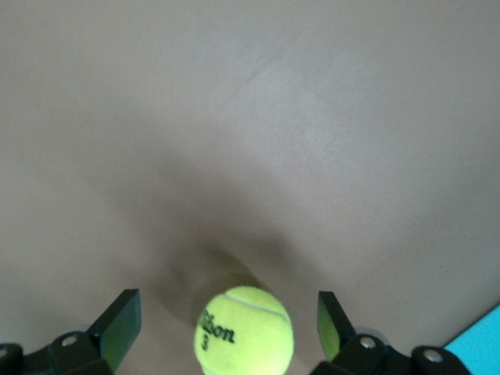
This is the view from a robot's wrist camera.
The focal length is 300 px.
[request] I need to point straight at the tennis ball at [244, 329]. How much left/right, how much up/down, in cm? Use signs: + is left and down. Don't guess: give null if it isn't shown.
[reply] [-0.6, 2.0]
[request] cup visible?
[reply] no
